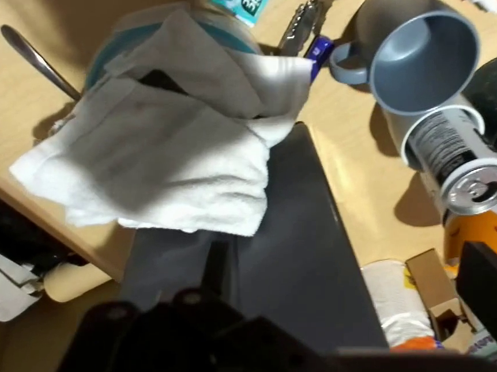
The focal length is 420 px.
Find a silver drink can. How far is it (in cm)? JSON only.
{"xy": [462, 159], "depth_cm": 35.2}
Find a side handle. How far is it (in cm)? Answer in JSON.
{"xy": [350, 75], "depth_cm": 35.6}
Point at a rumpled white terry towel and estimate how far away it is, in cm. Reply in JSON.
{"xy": [168, 162], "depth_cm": 34.7}
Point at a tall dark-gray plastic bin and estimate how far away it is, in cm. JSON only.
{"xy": [289, 271], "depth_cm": 32.3}
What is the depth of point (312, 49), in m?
0.404
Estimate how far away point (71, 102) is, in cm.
44.0
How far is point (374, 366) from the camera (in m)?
0.092
